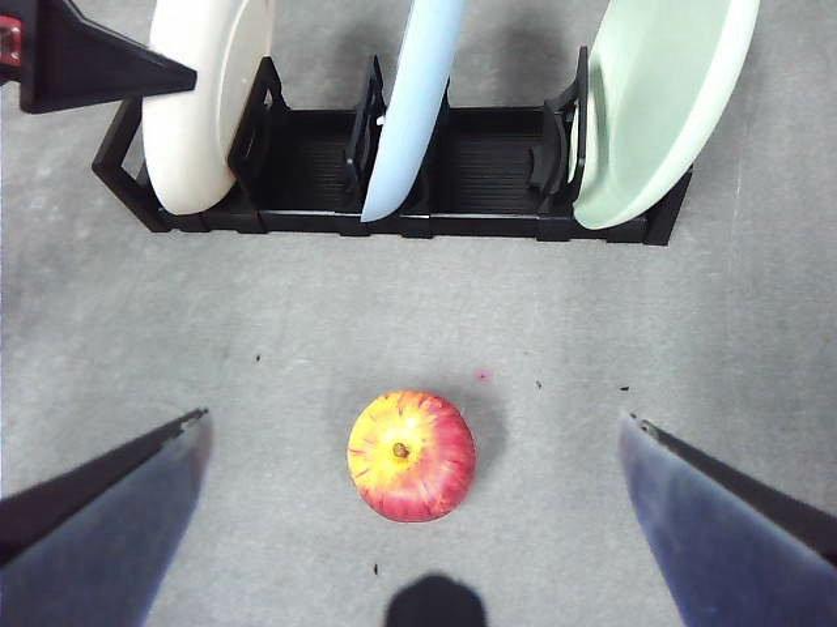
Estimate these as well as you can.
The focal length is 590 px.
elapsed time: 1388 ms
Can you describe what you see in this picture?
A red and yellow apple sits on a grey surface between my gripper's fingers, with a black rack holding white, light blue and pale green dishes behind it.
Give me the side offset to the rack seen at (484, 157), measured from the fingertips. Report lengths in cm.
4.5 cm to the right.
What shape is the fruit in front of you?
Round
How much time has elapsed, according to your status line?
1388 ms
